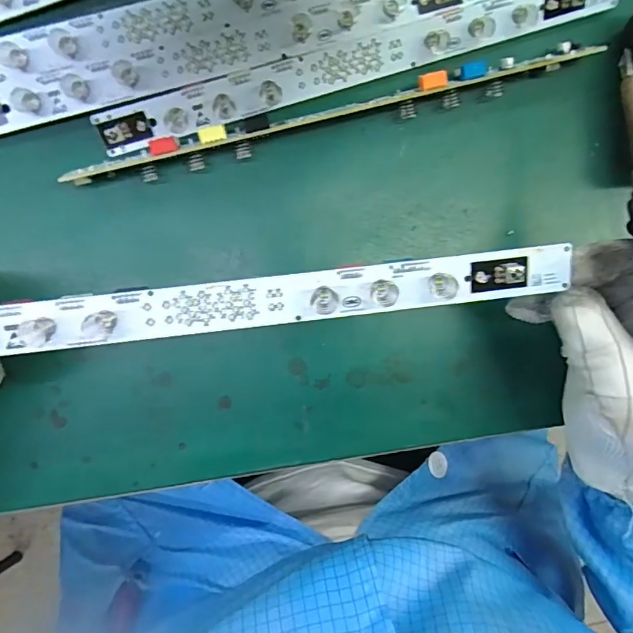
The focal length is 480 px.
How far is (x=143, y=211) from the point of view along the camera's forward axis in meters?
0.257

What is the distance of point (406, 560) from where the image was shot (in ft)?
0.760

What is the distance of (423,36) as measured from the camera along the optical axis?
25.7cm

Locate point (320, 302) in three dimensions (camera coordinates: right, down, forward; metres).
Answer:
(0.002, -0.006, 0.207)

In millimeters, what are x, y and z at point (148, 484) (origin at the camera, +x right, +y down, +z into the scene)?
(-93, 93, 271)

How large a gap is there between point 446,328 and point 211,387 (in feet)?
0.452

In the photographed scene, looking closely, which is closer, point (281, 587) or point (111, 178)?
point (281, 587)

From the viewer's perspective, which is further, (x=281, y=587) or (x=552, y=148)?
(x=552, y=148)

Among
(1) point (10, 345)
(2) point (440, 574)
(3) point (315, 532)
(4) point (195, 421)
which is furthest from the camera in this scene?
(3) point (315, 532)

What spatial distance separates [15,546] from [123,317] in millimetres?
1039

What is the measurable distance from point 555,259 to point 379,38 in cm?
14.8

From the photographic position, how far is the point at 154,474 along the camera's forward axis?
27.1 cm

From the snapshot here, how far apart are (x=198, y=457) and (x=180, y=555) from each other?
0.128 m

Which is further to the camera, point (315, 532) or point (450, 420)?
point (315, 532)

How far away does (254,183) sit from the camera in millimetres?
262

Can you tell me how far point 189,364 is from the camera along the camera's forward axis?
27.0 centimetres

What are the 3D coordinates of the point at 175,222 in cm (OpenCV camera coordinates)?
(-7.5, -5.0, 26.0)

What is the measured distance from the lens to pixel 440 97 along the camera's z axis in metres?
0.264

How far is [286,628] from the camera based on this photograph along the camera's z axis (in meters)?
0.199

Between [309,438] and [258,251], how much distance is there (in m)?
0.109

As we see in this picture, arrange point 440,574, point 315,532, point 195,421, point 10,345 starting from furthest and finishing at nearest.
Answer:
1. point 315,532
2. point 195,421
3. point 440,574
4. point 10,345

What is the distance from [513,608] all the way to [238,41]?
0.308 metres

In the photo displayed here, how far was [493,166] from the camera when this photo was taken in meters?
0.278
